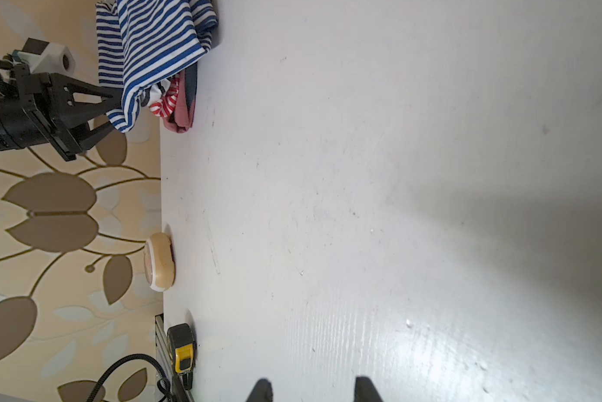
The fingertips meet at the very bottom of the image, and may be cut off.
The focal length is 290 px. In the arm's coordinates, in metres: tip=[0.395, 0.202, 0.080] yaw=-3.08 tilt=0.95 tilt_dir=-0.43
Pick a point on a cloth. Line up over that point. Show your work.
Cloth: at (155, 27)
Spot straight below the gripper: (423, 338)
Gap right in the picture ≈ -0.309 m
Gap up in the picture ≈ 0.249 m
Picture right, in the arm's axes = (cos(yaw), sin(yaw)) = (cos(-3.08), sin(-3.08)) = (-0.998, -0.062)
Picture up, in the arm's axes = (-sin(yaw), cos(yaw)) = (0.062, -0.998)
Move = gap right × picture right + gap up × picture up = -0.309 × (-0.998, -0.062) + 0.249 × (0.062, -0.998) = (0.324, -0.229) m
Target = tip + move = (0.395, 0.202) + (0.324, -0.229) = (0.719, -0.027) m
Length of the move = √(0.324² + (-0.229)²) = 0.397 m
Already lined up (within 0.02 m)? 0.397 ≥ 0.02, so no
